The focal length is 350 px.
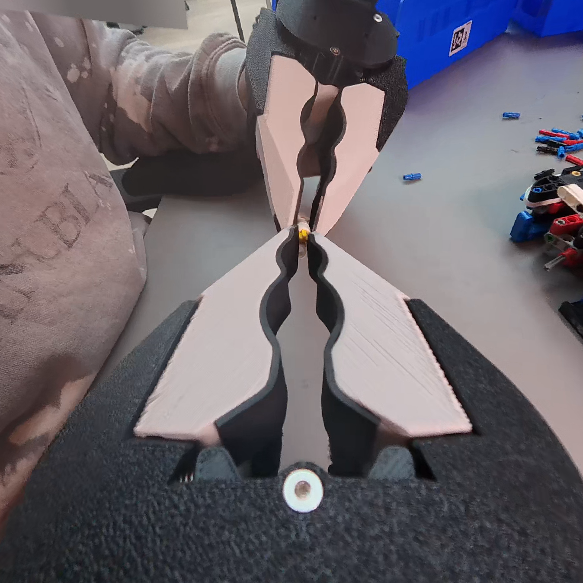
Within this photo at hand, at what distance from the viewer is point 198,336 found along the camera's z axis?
8.6cm

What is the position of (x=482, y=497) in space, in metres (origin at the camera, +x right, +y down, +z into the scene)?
(0.030, 0.032, 0.056)

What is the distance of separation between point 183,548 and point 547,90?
50.2cm

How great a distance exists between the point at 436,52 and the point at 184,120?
0.320 m

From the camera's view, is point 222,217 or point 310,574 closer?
point 310,574

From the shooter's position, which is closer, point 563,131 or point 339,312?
point 339,312

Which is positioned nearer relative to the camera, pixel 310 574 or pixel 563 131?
pixel 310 574

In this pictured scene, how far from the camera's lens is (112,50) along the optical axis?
1.030 ft

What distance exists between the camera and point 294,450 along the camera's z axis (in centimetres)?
18.6

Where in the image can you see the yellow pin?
(302, 234)

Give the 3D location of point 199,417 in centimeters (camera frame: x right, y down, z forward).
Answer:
(-1.7, 2.3, 6.9)

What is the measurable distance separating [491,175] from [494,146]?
0.047 m

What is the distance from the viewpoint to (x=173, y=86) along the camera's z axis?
0.304 m

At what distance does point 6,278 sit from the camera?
19.4 cm

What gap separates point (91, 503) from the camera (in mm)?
58

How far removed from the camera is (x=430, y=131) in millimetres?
348

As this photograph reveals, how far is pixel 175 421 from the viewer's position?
0.224 ft

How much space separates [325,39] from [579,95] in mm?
339
